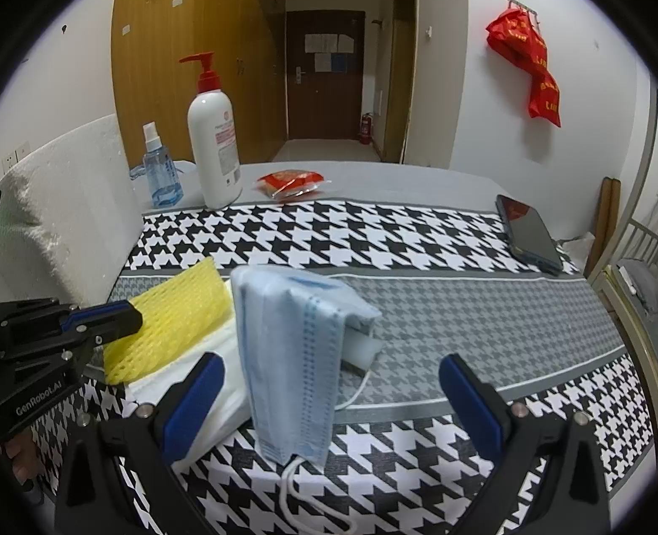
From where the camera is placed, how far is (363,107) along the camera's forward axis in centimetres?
310.5

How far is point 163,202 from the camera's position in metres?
0.312

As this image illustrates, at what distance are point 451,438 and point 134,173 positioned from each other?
5.697 ft

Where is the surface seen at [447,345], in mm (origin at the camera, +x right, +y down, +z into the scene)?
(80, 52, 155)

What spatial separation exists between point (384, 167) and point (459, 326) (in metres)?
0.309

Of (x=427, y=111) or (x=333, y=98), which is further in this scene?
(x=333, y=98)

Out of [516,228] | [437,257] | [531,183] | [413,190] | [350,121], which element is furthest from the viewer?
[350,121]

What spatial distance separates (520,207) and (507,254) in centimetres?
13.5

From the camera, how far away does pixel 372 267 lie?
0.704ft

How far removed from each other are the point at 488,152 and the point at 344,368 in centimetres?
134.8

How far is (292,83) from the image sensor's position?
2.879 m

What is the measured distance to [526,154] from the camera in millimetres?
984

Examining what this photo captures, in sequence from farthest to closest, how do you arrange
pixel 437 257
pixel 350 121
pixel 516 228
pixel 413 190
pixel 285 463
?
pixel 350 121 > pixel 413 190 > pixel 516 228 > pixel 437 257 > pixel 285 463

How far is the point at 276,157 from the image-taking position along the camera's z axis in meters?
2.765

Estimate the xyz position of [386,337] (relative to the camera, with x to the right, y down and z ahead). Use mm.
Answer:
(38, 46, 162)

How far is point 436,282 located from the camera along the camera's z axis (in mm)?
201

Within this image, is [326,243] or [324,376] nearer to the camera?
[324,376]

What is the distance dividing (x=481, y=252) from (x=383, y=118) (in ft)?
9.228

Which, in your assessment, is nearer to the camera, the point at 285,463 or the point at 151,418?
the point at 151,418

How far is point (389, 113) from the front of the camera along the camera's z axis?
2.243 metres

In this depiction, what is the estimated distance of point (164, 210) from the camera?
0.308 metres

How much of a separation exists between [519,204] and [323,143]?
132.21 inches

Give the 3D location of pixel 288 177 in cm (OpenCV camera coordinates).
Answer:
(-5.0, -11.0, 30.1)
